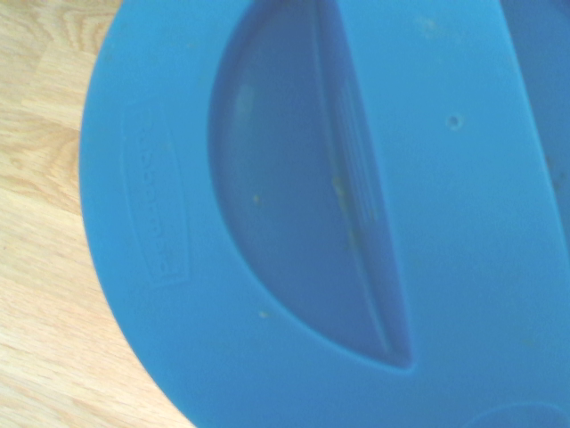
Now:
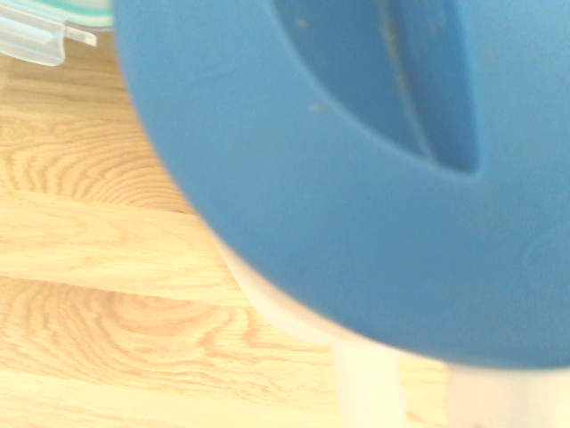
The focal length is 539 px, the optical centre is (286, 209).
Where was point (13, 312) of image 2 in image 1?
[61, 157]
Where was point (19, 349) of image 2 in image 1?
[60, 189]
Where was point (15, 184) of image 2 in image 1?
[81, 45]
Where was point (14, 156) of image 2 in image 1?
[84, 20]
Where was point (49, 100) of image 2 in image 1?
out of view
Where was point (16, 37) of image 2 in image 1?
out of view
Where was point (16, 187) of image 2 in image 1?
[81, 48]
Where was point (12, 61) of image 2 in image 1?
out of view
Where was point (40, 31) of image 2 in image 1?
out of view
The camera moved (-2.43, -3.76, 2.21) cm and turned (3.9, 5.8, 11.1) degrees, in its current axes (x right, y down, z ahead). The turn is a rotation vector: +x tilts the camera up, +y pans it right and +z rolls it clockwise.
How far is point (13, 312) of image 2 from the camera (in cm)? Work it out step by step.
In image 1: (61, 157)
Lens distortion: small
Corrected for the turn = (61, 157) rotated by (-3.9, -5.8, -11.1) degrees = (-8, 244)
Parallax in y = 244 − 312 = -68 px
Pixels from centre = 244 − 209 = 35 px
Depth = (focal length × move down − pixels from centre × move ahead) / parallax = (539 × (-3.76) − 35 × 2.21) / (-68) = (-2026.64 − 77.35) / (-68) = -2103.99 / (-68) = 30.9 cm
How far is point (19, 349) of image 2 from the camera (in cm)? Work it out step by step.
In image 1: (60, 189)
Lens distortion: small
Corrected for the turn = (60, 189) rotated by (-3.9, -5.8, -11.1) degrees = (-4, 277)
Parallax in y = 277 − 349 = -72 px
Pixels from centre = 277 − 209 = 68 px
Depth = (focal length × move down − pixels from centre × move ahead) / parallax = (539 × (-3.76) − 68 × 2.21) / (-72) = (-2026.64 − 150.28) / (-72) = -2176.92 / (-72) = 30.2 cm
